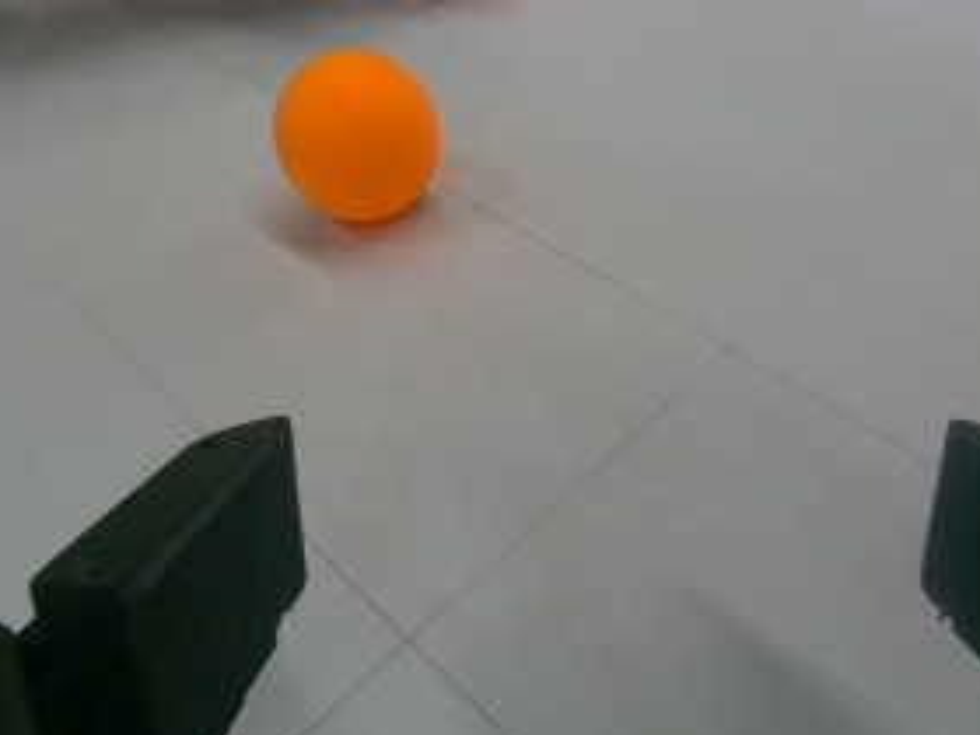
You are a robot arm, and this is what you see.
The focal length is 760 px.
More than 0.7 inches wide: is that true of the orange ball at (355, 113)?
yes
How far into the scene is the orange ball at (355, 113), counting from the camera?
0.172 meters
